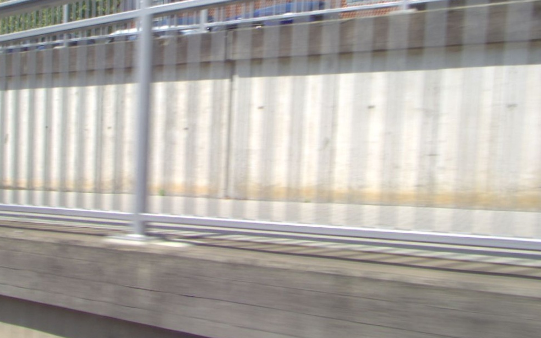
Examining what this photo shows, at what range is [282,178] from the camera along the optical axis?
244 inches

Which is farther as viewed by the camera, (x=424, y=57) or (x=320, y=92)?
(x=320, y=92)

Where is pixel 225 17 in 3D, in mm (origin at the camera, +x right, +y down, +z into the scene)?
(-209, -666, 2484)

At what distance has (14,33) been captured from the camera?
2991 mm

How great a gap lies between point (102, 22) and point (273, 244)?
1.41m

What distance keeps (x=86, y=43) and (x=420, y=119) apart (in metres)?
3.74

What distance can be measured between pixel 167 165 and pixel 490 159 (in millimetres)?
3767

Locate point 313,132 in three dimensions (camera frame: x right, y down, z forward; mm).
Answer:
(449, -375, 6053)

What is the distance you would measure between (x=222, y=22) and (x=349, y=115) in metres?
3.57

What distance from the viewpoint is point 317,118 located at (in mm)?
6037

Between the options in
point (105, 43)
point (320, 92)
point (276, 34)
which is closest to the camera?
point (276, 34)

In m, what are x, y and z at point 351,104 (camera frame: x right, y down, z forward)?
(0.83, -0.65, 5.86)

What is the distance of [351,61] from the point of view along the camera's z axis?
19.3 feet

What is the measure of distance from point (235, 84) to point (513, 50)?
282cm

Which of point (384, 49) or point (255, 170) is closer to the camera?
point (384, 49)

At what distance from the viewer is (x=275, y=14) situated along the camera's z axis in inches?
91.0

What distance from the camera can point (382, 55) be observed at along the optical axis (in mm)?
5750

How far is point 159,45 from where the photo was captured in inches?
109

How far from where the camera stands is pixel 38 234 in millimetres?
2873

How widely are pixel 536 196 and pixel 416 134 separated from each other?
116 cm

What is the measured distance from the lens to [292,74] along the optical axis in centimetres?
615

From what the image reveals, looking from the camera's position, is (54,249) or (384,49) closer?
(54,249)

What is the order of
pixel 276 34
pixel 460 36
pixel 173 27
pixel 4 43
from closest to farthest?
pixel 276 34, pixel 173 27, pixel 4 43, pixel 460 36
